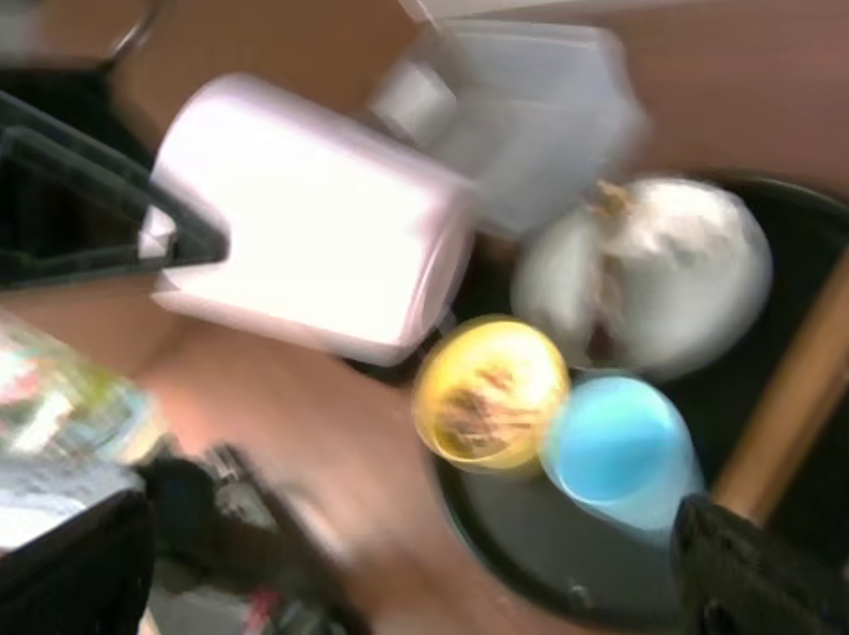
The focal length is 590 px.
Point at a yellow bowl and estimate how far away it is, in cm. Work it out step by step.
Pixel: (493, 339)
Endpoints: (458, 465), (520, 322)
Span in pixels = sqrt((520 - 458)^2 + (465 - 322)^2) = 156 px
Actual span: about 12.4 cm
Depth = focal length * actual span / span in pixels = 590 * 12.4 / 156 = 46.9 cm
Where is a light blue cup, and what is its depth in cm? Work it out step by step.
Pixel: (621, 465)
Endpoints: (585, 509), (667, 400)
Span in pixels = sqrt((667 - 585)^2 + (509 - 400)^2) = 136 px
Actual span: about 7.6 cm
Depth = focal length * actual span / span in pixels = 590 * 7.6 / 136 = 33.0 cm
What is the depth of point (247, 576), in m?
0.496
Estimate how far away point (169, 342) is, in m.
0.966
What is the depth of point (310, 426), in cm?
63.8
